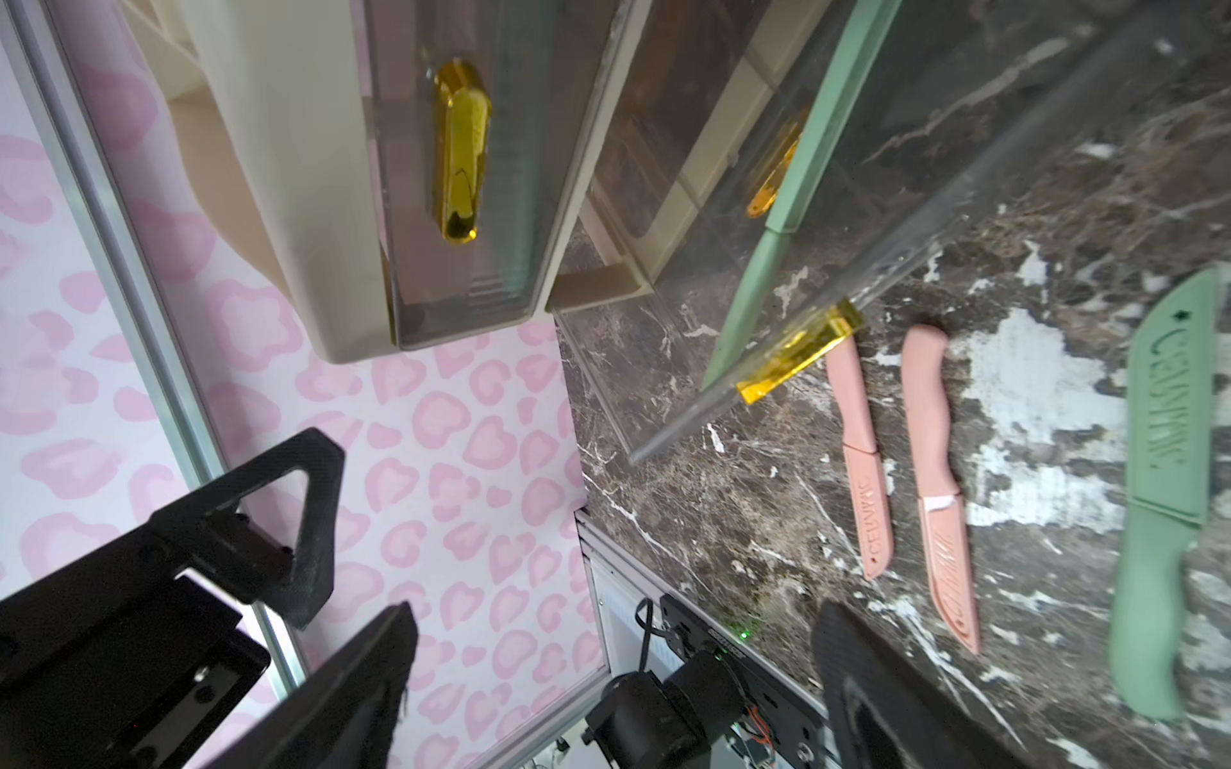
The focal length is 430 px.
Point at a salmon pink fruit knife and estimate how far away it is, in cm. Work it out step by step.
Location: (942, 511)
Endpoints: (920, 326), (954, 634)
Size in pixels = √((954 − 920)² + (634 − 326)²) = 310 px
True size ≈ 16.5 cm
Depth = focal length × true size ÷ size in pixels = 430 × 16.5 ÷ 310 = 22.9 cm
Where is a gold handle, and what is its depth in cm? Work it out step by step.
Location: (463, 105)
Endpoints: (436, 151), (484, 151)
Size in pixels = 484 − 436 = 48 px
True size ≈ 1.3 cm
Depth = focal length × true size ÷ size in pixels = 430 × 1.3 ÷ 48 = 11.6 cm
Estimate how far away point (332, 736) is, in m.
0.069
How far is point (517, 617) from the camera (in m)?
0.665
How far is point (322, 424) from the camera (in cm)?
49.9
